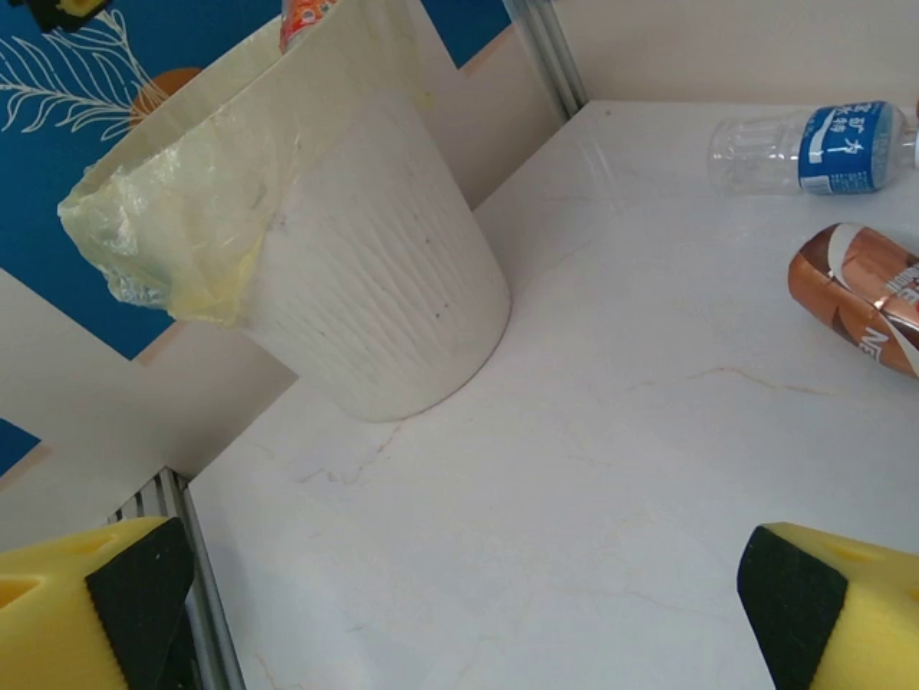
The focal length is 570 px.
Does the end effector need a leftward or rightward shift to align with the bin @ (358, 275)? Left
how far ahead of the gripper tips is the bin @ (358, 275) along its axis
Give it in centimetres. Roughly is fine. 32 centimetres
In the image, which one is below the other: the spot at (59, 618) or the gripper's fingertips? The spot at (59, 618)
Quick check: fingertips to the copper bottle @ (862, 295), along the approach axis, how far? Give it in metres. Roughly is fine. 0.23 metres
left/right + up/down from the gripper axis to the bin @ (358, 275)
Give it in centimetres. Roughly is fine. Left: 8 centimetres, then down: 7 centimetres
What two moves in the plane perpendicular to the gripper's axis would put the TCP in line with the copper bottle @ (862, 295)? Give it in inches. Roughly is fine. Right: 9 inches, then down: 2 inches
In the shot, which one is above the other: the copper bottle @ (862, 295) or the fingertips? The copper bottle @ (862, 295)
